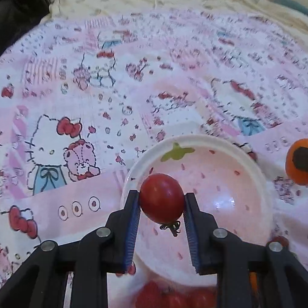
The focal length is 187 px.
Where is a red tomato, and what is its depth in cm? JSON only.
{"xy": [162, 198], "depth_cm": 10.6}
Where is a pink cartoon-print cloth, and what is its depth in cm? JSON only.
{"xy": [69, 107], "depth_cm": 27.6}
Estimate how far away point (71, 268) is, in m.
0.061
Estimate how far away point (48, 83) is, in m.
0.292
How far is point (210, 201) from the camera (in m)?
0.238
